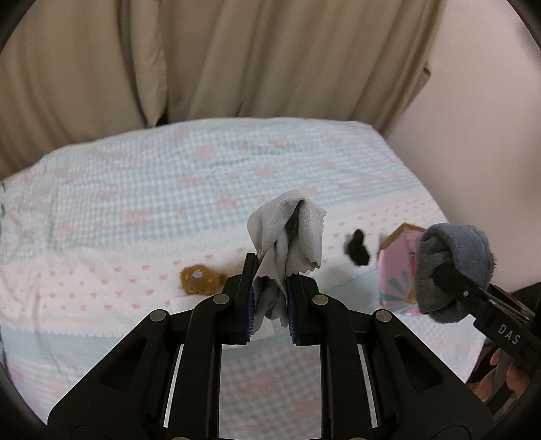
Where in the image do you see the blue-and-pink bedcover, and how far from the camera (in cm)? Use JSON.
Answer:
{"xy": [169, 189], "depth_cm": 41.1}

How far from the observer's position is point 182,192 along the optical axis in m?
0.415

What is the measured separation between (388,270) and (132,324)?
1.663ft

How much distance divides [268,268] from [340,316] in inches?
1.58

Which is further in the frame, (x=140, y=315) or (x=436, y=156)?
(x=436, y=156)

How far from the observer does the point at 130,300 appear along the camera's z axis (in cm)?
27.7

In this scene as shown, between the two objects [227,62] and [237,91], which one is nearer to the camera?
[227,62]

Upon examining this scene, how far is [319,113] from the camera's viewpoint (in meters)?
0.798

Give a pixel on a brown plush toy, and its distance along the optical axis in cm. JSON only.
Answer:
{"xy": [199, 279], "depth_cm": 30.9}

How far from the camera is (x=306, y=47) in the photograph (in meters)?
0.561

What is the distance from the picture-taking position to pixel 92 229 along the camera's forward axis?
308 millimetres

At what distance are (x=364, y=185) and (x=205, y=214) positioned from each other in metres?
0.441

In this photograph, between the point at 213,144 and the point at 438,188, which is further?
the point at 438,188

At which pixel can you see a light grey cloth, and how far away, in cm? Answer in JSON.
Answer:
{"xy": [287, 237], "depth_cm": 10.7}

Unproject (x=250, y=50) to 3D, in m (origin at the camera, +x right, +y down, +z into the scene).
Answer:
(-0.064, -0.521, 0.536)

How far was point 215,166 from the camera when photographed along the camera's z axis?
481mm

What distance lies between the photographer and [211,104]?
2.021 ft

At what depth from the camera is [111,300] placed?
0.839ft

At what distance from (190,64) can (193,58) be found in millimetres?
26

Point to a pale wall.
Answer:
(473, 118)

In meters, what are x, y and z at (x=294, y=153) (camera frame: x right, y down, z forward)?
(0.069, -0.159, 0.569)
